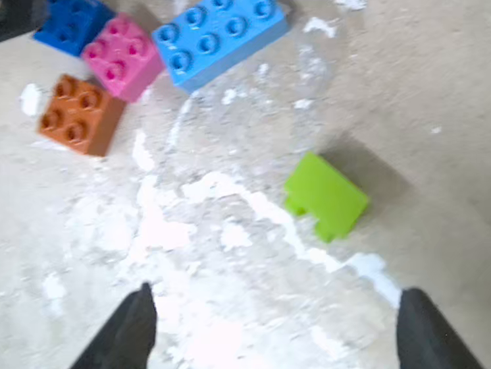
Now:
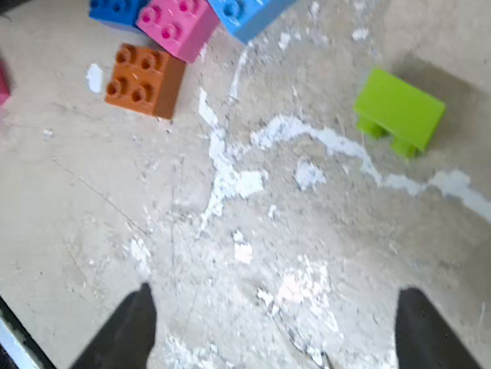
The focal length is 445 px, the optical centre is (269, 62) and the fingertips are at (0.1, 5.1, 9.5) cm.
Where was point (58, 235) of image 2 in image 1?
out of view
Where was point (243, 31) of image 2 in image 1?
[188, 84]
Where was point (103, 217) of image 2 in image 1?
[19, 248]
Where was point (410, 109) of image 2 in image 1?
[336, 198]
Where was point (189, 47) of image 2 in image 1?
[132, 89]
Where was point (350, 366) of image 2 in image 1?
out of view
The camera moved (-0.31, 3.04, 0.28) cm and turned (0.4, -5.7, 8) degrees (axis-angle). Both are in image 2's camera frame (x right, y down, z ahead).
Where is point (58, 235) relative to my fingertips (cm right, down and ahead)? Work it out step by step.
Match in image 1: out of view, so can't triangulate
Depth ≈ 25.2 cm
Right of the camera ≈ -12.0 cm
Down from the camera ≈ 9.1 cm
From the fingertips = (right, down, depth) - fingertips = (-12.0, 9.1, 25.2) - (0.1, 5.1, 9.5) = (-12.1, 4.0, 15.7) cm
Between the fingers? no
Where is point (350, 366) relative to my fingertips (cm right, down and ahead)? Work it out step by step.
Match in image 1: out of view, so can't triangulate
Depth ≈ 19.0 cm
Right of the camera ≈ 3.4 cm
Down from the camera ≈ 12.1 cm
From the fingertips = (right, down, depth) - fingertips = (3.4, 12.1, 19.0) - (0.1, 5.1, 9.5) = (3.3, 7.0, 9.5) cm
Between the fingers? no
